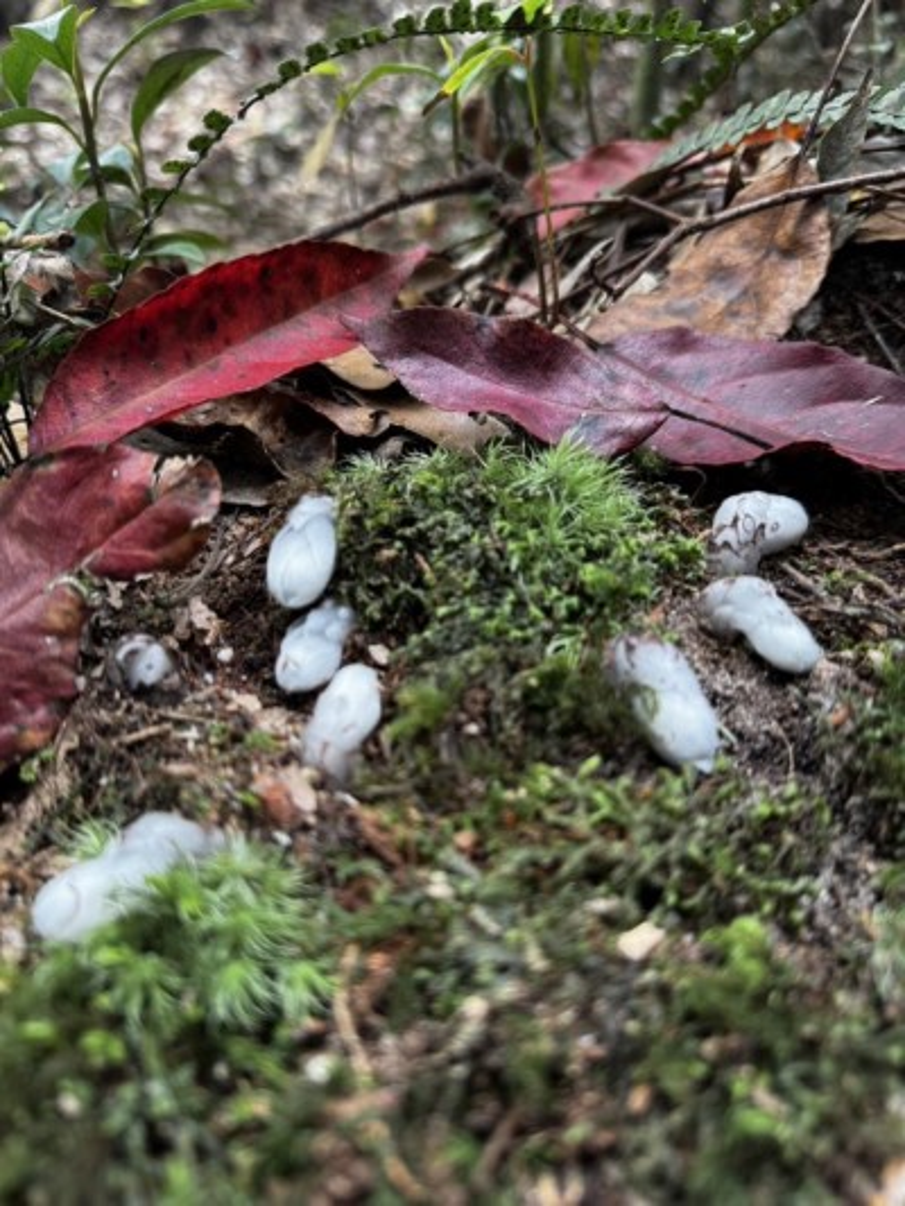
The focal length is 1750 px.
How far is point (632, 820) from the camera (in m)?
0.315
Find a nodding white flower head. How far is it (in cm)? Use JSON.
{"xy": [116, 874], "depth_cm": 30.6}
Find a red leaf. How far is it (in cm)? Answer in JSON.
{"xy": [213, 338], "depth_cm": 39.4}
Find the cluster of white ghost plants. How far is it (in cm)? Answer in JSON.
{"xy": [320, 639], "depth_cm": 35.1}
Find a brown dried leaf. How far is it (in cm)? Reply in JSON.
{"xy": [738, 270], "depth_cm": 45.0}
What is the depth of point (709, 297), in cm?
44.7
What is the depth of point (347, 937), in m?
0.299
